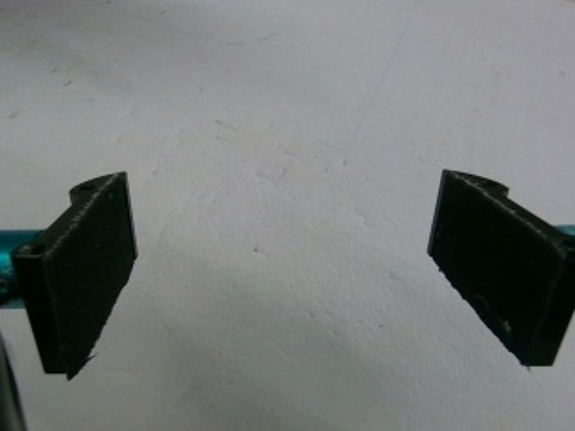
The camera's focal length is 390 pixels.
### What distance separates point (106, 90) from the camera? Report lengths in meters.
Depth: 0.195 m.

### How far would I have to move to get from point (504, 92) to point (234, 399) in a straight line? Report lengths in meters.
approx 0.223 m

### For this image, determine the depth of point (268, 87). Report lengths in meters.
About 0.213 m from the camera.

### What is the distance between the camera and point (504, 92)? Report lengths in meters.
Around 0.237 m.

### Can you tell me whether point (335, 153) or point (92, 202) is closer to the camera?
Point (92, 202) is the nearer one.

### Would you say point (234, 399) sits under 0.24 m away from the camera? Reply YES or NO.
YES.

